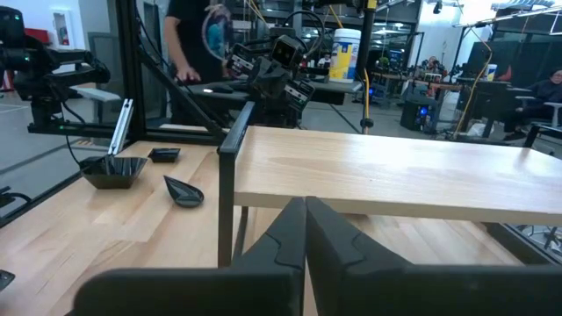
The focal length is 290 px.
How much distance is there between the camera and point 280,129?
0.368m

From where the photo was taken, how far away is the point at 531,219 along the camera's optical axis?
22.0 cm

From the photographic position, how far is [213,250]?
36.2 cm

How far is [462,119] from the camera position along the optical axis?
4024 mm

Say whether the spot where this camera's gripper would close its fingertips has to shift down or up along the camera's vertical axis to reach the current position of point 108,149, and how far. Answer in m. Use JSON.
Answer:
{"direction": "up", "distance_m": 0.043}

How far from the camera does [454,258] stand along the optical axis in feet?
1.275

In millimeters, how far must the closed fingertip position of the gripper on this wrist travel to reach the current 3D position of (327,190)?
111

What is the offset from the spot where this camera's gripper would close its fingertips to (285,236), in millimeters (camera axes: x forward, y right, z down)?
(-37, -9, 1)

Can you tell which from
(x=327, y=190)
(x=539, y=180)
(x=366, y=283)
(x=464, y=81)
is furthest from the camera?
(x=464, y=81)

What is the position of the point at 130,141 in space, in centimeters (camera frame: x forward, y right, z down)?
(70.9, -37.2, -4.5)

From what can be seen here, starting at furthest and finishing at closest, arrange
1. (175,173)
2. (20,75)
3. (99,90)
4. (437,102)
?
(437,102)
(99,90)
(20,75)
(175,173)

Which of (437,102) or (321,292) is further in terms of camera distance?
(437,102)

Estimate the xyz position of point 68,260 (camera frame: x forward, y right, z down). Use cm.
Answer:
(32.6, -24.4, 11.6)

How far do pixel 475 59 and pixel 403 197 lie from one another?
15.464ft

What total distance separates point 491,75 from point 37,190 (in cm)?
469.3

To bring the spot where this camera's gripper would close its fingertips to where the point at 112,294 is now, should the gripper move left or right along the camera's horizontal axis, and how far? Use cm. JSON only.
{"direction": "left", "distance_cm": 3.1}

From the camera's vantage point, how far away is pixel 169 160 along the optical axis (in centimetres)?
61.6

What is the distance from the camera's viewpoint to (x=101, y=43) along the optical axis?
65.86 inches

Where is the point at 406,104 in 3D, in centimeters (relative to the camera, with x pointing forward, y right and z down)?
(485.3, 214.9, -95.0)

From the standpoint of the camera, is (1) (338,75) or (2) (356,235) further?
(1) (338,75)

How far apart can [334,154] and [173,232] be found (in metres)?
0.245

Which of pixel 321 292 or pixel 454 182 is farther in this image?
pixel 454 182

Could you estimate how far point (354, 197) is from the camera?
8.35 inches

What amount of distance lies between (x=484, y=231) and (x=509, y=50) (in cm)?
433.0

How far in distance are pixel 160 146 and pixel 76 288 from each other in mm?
458

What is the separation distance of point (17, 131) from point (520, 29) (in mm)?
6169

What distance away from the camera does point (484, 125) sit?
3.835 metres
